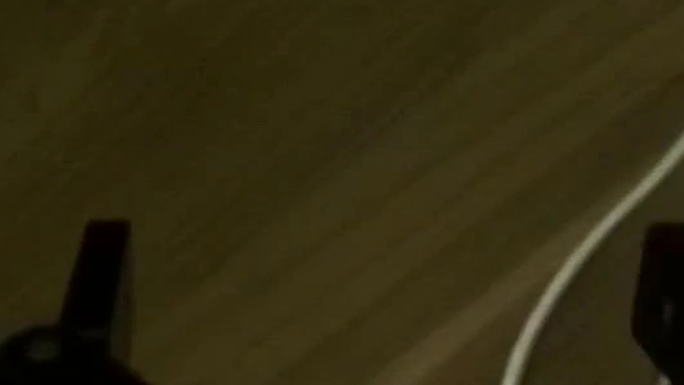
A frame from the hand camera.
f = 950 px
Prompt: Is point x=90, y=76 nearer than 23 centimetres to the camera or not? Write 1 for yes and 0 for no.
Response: 0

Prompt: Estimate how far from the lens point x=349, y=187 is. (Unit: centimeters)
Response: Looks like 39.4 centimetres.

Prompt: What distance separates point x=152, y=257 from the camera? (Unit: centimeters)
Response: About 37.9 centimetres from the camera.

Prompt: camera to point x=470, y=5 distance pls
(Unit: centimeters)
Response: Point x=470, y=5 sits about 39.9 centimetres away.

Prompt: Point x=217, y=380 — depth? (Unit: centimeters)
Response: Approximately 38.8 centimetres.

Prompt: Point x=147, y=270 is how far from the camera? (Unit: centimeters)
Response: 37.9 centimetres from the camera.

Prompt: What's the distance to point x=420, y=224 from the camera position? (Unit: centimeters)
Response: Around 40.1 centimetres.

